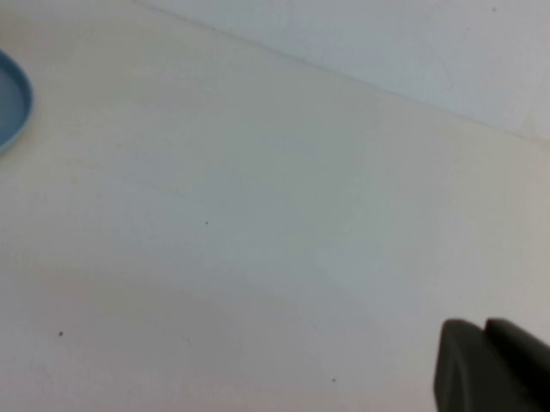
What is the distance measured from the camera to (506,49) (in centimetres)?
51.1

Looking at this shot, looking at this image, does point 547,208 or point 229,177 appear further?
point 547,208

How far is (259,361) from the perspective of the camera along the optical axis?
0.267m

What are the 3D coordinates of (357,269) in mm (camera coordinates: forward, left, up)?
(343, -56, -35)

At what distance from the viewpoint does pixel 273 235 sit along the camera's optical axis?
339 mm

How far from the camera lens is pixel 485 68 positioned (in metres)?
0.525

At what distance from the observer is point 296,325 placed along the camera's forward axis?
0.958 ft

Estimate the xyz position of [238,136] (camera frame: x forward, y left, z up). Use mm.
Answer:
(406, 27, 63)

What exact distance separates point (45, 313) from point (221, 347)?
8.5cm

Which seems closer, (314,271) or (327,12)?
(314,271)

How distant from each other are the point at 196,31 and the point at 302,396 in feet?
1.235

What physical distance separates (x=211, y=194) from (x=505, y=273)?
23.0cm

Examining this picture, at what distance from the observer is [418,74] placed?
0.534m

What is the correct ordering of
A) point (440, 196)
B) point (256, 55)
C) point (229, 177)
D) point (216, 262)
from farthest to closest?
point (256, 55), point (440, 196), point (229, 177), point (216, 262)

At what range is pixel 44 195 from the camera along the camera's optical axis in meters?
0.298

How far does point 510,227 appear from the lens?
0.447 metres

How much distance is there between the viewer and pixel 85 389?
0.748 feet

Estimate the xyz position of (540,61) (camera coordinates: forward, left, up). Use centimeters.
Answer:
(51.7, -26.3, 15.4)

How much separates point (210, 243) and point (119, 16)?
0.276m

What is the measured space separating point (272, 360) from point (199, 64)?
0.962ft

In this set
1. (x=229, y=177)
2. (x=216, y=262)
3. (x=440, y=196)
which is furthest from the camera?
(x=440, y=196)

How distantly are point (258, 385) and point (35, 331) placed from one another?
0.350ft

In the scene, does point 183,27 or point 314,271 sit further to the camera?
point 183,27
